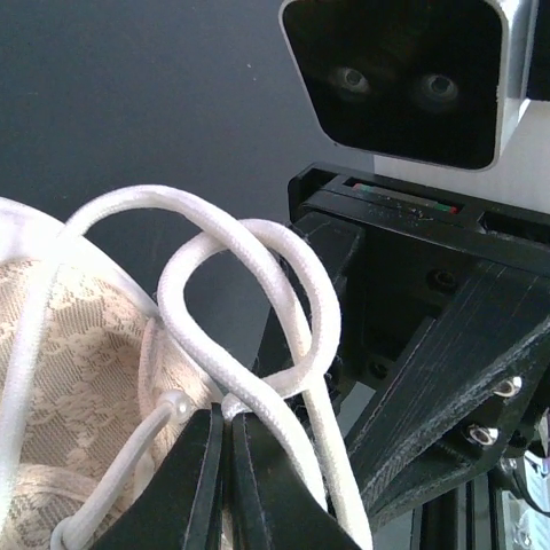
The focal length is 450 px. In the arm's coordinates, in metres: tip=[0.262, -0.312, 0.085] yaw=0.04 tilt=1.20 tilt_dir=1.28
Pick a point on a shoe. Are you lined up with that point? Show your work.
Shoe: pixel (28, 386)
Where the gripper would land if it went straight down: (226, 433)
Gap right in the image ≈ -0.037 m
Gap up in the image ≈ 0.007 m
Image right, in the arm's axes = (cos(yaw), sin(yaw)) = (cos(0.04), sin(0.04)) = (0.999, 0.040)
Image up, in the arm's axes = (-sin(yaw), cos(yaw)) = (-0.040, 0.999)
Move = gap right * image right + gap up * image up = -0.037 * (0.999, 0.040) + 0.007 * (-0.040, 0.999) = (-0.037, 0.006) m
Target = tip + move = (0.262, -0.312) + (-0.037, 0.006) = (0.225, -0.306) m
Length of the move = sqrt((-0.037)^2 + 0.006^2) = 0.037 m
Lined up (within 0.02 m)? 0.037 >= 0.02, so no
